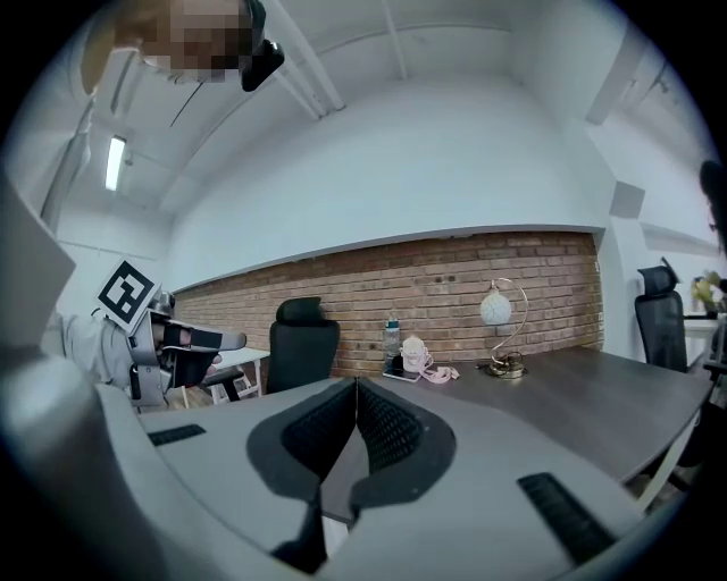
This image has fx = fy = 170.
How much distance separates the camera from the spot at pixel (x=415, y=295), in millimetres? 906 mm
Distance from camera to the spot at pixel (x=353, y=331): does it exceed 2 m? no
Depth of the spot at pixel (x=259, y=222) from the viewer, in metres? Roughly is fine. 1.21 m
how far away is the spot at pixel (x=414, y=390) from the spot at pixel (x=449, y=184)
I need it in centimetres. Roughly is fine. 99 cm
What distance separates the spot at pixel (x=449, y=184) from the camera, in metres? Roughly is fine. 0.75 m
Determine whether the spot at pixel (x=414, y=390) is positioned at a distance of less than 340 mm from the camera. no
